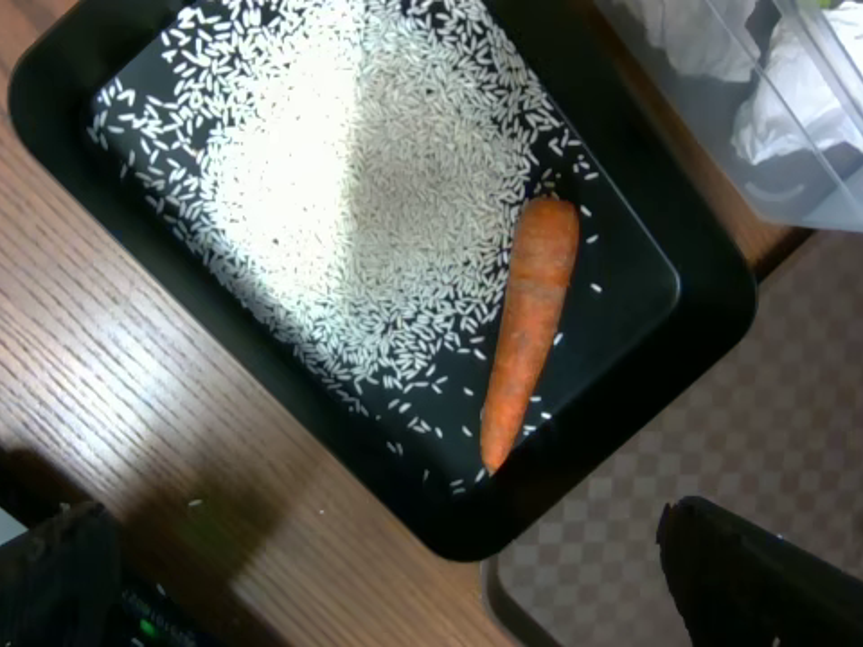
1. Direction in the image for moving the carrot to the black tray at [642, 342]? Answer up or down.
down
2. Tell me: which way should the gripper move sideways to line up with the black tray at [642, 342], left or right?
right
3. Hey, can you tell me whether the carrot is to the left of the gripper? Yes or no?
no
